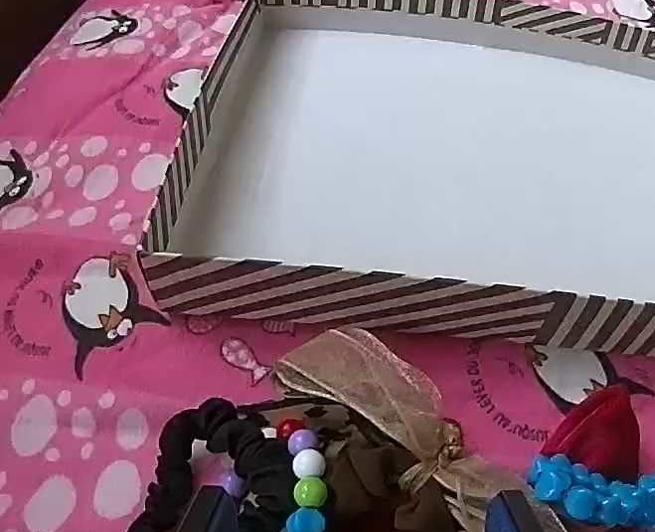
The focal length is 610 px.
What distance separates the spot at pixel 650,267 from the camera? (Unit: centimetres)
roughly 25.4 centimetres
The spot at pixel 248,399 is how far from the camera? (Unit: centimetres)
roughly 21.3 centimetres
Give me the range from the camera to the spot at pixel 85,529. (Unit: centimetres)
roughly 18.1 centimetres
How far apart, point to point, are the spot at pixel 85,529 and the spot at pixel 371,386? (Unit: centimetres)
roughly 10.8 centimetres
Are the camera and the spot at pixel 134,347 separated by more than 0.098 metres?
yes
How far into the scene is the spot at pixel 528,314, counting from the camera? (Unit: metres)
roughly 0.205 metres
